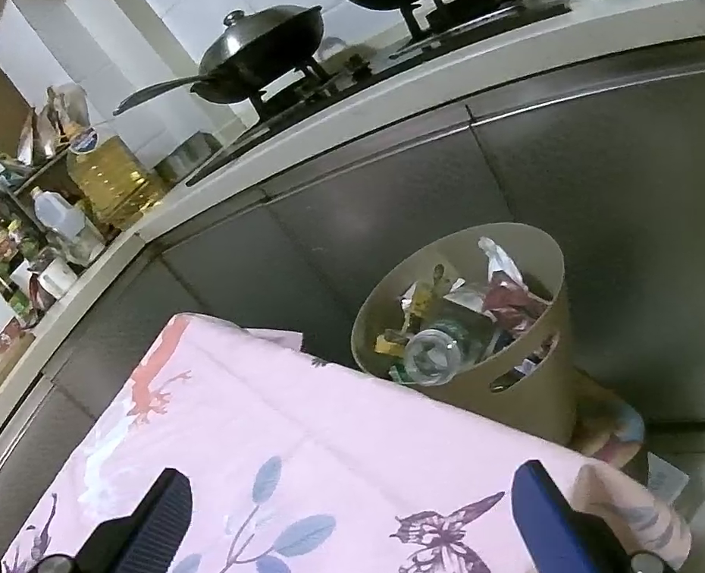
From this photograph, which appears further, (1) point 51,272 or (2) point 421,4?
(1) point 51,272

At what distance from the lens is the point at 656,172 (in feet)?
1.441

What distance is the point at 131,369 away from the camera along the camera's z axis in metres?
0.887

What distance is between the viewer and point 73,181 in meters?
1.063

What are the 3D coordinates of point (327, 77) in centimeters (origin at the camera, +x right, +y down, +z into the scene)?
(-4.8, -40.3, 83.6)

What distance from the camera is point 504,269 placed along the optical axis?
403mm

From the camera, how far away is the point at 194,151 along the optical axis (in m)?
1.196

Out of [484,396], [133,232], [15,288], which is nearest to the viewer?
[484,396]

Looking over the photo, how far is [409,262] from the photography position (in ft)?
1.660

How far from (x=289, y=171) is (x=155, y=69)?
31.94 inches

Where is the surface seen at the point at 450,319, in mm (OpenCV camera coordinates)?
(77, 25, 361)

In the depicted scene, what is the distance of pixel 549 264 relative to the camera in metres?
0.398

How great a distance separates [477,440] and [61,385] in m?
0.819

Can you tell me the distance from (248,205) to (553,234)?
47.9cm

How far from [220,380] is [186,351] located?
12.5 cm

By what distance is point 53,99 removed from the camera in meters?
1.100

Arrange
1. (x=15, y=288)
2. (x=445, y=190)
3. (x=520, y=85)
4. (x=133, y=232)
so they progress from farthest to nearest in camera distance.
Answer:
(x=15, y=288)
(x=133, y=232)
(x=445, y=190)
(x=520, y=85)

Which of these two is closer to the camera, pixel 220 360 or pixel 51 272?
pixel 220 360

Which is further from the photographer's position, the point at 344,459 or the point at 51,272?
the point at 51,272

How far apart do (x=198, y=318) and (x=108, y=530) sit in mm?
540

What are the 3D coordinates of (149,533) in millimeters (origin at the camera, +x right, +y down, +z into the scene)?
(-45, 53, 86)

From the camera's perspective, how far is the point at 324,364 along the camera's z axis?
1.217 feet

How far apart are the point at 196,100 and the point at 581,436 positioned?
4.053 ft
